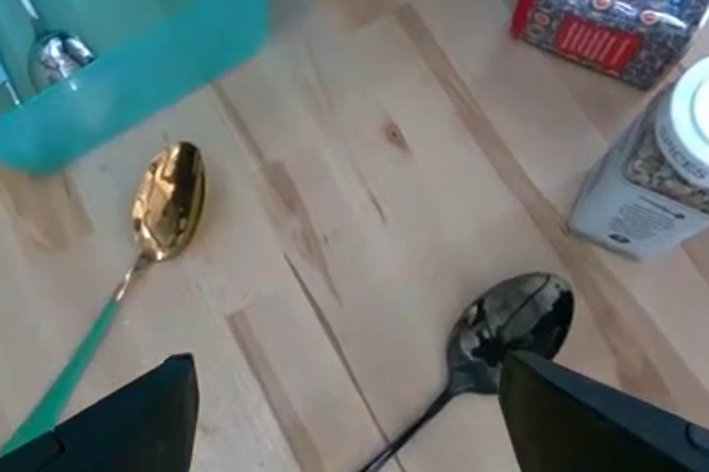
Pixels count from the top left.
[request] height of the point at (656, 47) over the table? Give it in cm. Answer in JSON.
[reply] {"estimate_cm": 3.7}
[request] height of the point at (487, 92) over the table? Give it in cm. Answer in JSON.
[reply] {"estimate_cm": 0.0}
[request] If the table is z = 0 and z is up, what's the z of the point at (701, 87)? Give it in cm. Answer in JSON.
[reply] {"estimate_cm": 10.7}
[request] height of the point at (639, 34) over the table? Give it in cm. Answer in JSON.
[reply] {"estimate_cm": 4.1}
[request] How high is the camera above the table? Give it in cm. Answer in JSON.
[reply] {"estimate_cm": 29.8}
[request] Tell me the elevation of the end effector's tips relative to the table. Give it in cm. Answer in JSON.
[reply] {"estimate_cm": 18.7}
